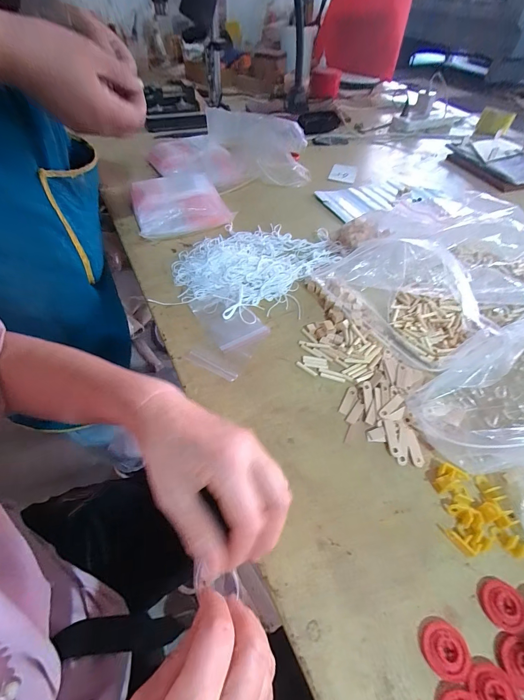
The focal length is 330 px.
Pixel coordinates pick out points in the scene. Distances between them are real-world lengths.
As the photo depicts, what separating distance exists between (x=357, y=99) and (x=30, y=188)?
139.1 centimetres

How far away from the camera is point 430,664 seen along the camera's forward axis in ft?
0.784

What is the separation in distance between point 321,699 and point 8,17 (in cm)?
56.7

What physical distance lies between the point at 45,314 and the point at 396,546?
48.1 centimetres

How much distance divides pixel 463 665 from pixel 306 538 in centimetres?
13.2

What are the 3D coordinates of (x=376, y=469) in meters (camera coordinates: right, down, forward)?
(0.114, 0.119, 0.327)

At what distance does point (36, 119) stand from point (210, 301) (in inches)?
10.59

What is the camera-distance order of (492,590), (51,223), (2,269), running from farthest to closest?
(51,223)
(2,269)
(492,590)

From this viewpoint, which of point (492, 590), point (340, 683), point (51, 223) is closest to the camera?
point (340, 683)

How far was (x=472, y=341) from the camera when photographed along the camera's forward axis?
39.1cm

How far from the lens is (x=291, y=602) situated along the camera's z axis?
0.851ft

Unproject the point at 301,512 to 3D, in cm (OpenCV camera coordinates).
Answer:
(3.7, 15.0, 30.2)

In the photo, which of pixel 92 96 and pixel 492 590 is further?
pixel 92 96

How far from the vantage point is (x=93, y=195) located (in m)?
0.475

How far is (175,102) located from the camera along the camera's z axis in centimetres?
87.8

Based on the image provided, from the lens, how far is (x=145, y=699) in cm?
18.0

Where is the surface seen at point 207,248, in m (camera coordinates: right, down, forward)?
(-0.091, -0.169, 0.543)

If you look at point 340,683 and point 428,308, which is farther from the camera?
point 428,308

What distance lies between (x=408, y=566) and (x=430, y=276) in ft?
1.246

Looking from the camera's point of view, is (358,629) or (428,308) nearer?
(358,629)

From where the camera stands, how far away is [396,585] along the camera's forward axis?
0.268m

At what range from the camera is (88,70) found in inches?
10.99

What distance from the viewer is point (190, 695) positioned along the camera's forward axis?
6.45 inches
